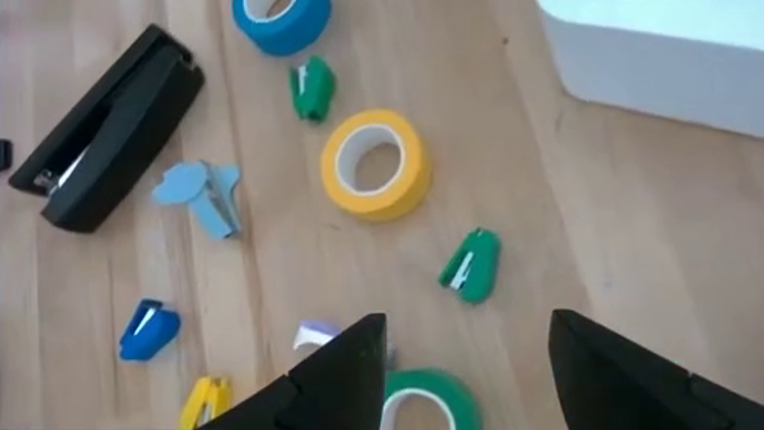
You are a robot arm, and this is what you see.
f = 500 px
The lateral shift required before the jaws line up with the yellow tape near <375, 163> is 39mm to the left.
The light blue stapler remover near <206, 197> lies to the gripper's left.
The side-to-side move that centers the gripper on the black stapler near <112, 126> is 220mm to the left.
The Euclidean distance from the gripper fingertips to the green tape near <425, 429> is 177mm.
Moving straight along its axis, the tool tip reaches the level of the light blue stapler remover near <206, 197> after 196mm.
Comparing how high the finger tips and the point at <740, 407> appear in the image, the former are higher.
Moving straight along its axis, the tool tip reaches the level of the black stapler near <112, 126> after 246mm.
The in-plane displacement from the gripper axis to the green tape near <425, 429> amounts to 8mm to the left and 130mm down.
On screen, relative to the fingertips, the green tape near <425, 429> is lower.
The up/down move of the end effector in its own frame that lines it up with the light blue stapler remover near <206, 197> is 22mm down.
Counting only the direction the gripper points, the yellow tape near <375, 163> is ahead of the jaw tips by 209mm.
